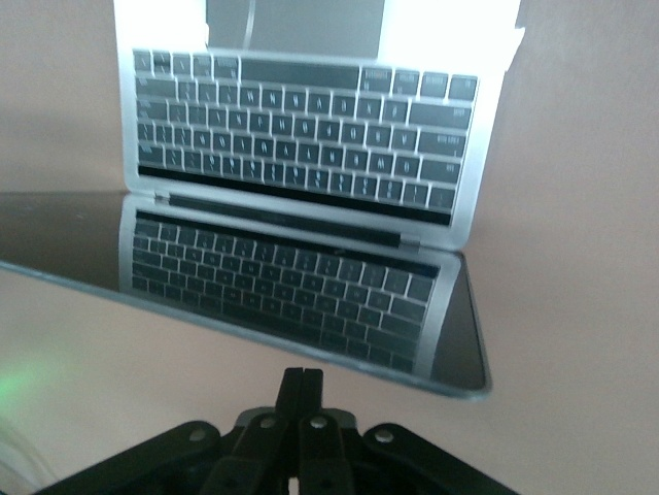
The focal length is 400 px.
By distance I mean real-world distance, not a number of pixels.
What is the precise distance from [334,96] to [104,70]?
0.211 metres

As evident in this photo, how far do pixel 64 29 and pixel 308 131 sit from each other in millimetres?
241

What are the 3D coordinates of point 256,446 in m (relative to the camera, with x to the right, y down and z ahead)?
(-0.020, 0.052, 0.104)

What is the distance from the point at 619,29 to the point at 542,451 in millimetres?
308

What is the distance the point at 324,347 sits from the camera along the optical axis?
0.496 ft

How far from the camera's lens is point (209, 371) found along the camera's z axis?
15.72 inches

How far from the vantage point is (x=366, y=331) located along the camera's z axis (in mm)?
169

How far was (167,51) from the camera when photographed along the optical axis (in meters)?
0.312

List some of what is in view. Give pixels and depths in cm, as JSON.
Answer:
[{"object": "laptop", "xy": [310, 134], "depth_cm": 29.5}]

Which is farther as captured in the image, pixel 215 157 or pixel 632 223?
pixel 215 157

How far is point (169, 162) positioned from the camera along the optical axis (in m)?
0.337

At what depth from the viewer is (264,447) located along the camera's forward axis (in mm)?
103

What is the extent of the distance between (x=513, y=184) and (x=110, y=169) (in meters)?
0.344

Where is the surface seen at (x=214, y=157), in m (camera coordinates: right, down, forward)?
(-0.095, -0.075, 0.323)

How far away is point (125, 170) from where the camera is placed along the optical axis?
356mm

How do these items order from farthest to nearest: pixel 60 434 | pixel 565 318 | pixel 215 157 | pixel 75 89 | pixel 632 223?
pixel 60 434 → pixel 75 89 → pixel 215 157 → pixel 565 318 → pixel 632 223

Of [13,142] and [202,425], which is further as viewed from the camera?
[13,142]

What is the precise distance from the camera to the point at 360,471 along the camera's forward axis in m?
0.108
